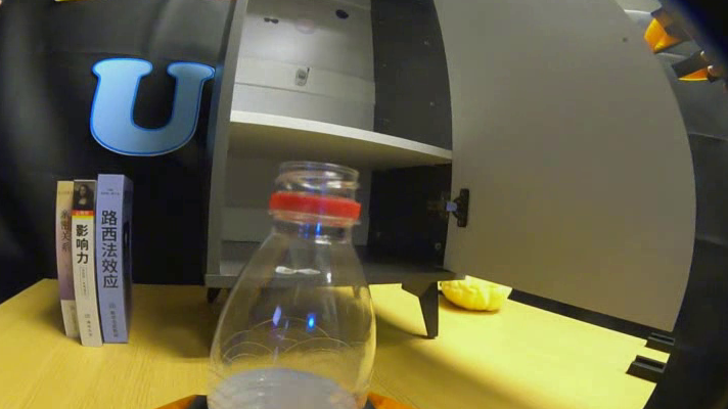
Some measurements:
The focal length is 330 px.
- Depth estimate for the cabinet near (333, 107), please. Give it in inches. Round it.
- 28 inches.
- Where along the depth axis is the bottle near (292, 362), counting from the camera in inches? Round it.
- 4 inches.
- At what distance from the camera does the spot at (186, 287) appear in inches? Round it.
- 26 inches.
- Work out how far the spot at (192, 219) is from the camera's viewpoint. Give it in inches. Round it.
- 27 inches.
- Which is further into the scene, the spot at (456, 364) or the spot at (323, 333)?
- The spot at (456, 364).
- I'd like to know the distance between the bottle near (292, 362) and the cabinet near (333, 107). Give it in inches. Round it.
- 28 inches.
- What is the depth separation between the spot at (178, 330) and the spot at (153, 264), the farther of the two in inches? Round it.
- 9 inches.
- Camera-to-spot at (288, 49) range in inches? Round it.
- 26 inches.
